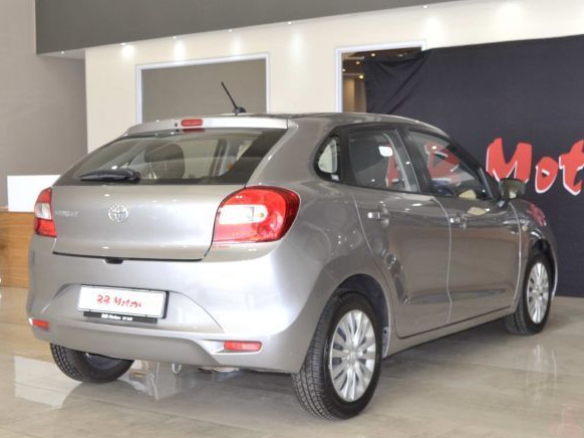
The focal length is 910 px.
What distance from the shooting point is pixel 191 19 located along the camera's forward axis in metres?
11.2

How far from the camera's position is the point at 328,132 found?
13.6 ft

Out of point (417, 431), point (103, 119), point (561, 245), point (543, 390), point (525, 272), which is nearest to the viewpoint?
point (417, 431)

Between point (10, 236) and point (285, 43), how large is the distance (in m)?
3.83

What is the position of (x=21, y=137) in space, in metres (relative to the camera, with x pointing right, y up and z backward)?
(-3.92, 1.19, -13.13)

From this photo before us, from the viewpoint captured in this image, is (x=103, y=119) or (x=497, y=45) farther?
(x=103, y=119)

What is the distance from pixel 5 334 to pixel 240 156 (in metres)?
3.34

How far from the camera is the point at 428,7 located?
30.9 feet

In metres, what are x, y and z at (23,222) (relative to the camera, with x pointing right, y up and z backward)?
(-2.85, -0.04, -9.58)

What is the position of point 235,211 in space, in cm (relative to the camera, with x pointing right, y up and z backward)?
(-23, 3, -365)

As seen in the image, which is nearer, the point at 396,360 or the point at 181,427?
the point at 181,427

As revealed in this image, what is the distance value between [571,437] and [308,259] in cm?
131

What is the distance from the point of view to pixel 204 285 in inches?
144

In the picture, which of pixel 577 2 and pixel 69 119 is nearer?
pixel 577 2

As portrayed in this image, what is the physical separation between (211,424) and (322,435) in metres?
0.52

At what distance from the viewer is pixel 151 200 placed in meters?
3.81

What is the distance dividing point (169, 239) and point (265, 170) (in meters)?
0.49

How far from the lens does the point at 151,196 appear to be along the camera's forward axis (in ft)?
12.6

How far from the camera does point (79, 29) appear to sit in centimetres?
1256

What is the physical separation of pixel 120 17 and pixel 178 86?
1.18 metres

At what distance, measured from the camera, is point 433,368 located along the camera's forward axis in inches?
202

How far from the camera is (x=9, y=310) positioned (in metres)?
7.68

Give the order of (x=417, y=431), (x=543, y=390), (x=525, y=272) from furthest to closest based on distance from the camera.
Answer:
(x=525, y=272) > (x=543, y=390) > (x=417, y=431)
